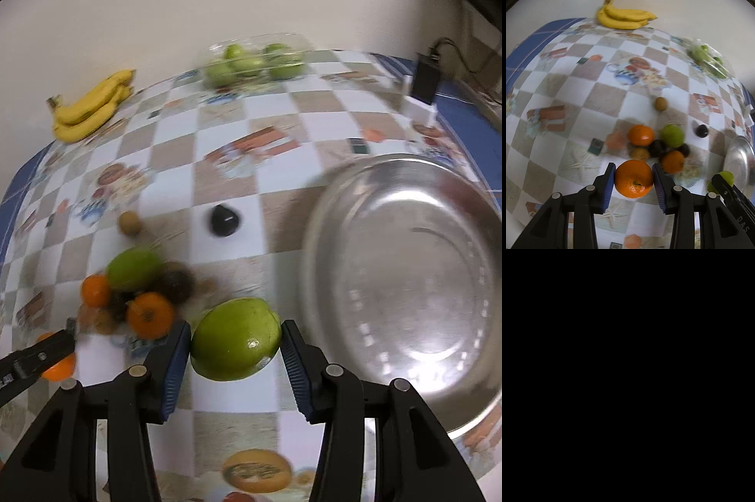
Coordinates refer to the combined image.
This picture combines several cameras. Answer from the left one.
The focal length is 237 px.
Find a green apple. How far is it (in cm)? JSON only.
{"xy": [236, 339], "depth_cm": 10.1}
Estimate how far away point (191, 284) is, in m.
0.197
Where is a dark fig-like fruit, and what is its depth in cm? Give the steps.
Location: (224, 220)
Edges: (208, 214), (237, 230)
Size in pixels = √((237 − 208)² + (230 − 214)²) = 33 px
True size ≈ 2.9 cm
Distance from the camera = focal length × true size / size in pixels = 237 × 2.9 / 33 = 20.8 cm
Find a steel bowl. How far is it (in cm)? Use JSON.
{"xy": [415, 293], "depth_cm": 14.9}
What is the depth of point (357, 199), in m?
0.174
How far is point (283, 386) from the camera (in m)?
0.154
